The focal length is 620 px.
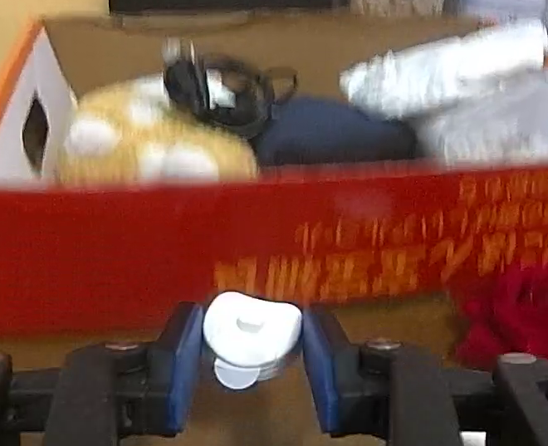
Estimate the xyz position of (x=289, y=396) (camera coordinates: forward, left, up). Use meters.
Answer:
(0.218, -0.006, -0.063)

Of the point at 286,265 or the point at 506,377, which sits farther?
the point at 286,265

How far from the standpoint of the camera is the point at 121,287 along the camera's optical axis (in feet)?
0.72

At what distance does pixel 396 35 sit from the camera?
429 mm

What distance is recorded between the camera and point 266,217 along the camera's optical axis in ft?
0.70

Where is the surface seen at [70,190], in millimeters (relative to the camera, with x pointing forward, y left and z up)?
(192, 65, 10)

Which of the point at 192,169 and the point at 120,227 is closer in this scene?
the point at 120,227

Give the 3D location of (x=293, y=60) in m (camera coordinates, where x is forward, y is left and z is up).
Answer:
(0.425, -0.014, 0.114)

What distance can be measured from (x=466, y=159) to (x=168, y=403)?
0.660ft

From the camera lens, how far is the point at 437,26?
0.43 metres

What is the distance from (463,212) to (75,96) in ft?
0.92

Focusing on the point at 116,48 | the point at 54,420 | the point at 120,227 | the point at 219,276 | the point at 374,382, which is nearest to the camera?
the point at 54,420

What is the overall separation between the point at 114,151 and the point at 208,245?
0.08 m

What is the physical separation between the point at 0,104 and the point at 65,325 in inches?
3.99

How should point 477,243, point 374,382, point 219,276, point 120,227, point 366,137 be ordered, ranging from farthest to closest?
point 366,137
point 477,243
point 219,276
point 120,227
point 374,382

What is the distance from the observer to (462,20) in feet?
1.43

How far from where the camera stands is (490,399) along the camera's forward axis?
3.82 inches

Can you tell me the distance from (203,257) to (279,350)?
0.275 ft

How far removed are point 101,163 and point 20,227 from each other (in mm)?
81

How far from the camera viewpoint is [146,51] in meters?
0.40

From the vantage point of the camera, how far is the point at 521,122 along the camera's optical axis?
266 millimetres

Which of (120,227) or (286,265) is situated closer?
(120,227)

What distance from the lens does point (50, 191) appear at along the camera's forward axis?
19.1 centimetres
